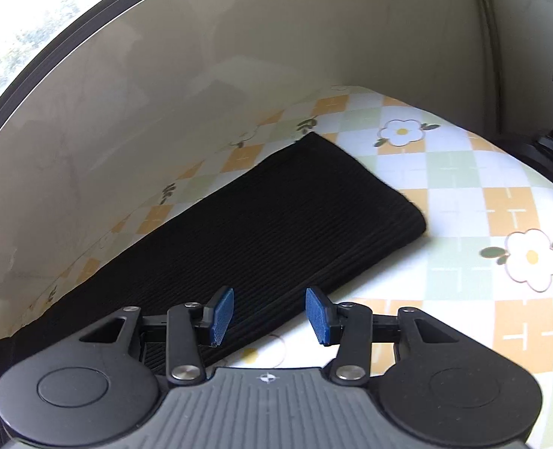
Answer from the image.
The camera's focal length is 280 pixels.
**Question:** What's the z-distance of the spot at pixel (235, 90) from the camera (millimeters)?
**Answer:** 390 mm

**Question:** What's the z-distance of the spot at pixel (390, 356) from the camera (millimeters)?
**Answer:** 148 mm

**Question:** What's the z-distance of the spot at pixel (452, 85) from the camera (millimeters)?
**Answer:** 533 mm

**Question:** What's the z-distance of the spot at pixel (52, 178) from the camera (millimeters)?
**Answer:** 343 mm

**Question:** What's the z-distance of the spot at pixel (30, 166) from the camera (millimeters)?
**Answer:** 309 mm

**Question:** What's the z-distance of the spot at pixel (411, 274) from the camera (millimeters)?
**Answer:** 188 mm

